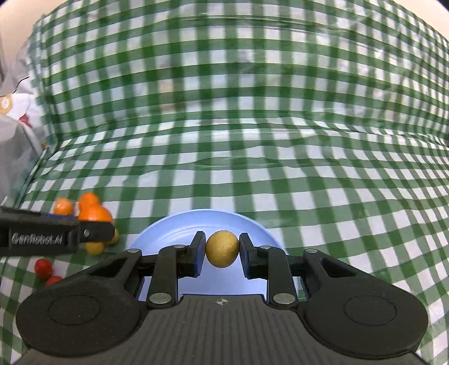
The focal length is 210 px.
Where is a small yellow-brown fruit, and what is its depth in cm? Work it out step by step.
Location: (222, 248)
Edge pixels: (222, 230), (222, 268)
Size in the image = 268 - 230 = 38 px
Physical size: about 2.5 cm
Distance = focal length * physical size / size in the image = 210 * 2.5 / 38 = 13.8 cm
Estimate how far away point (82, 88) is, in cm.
40.2
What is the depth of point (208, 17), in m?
0.344
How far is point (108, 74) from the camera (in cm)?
39.6
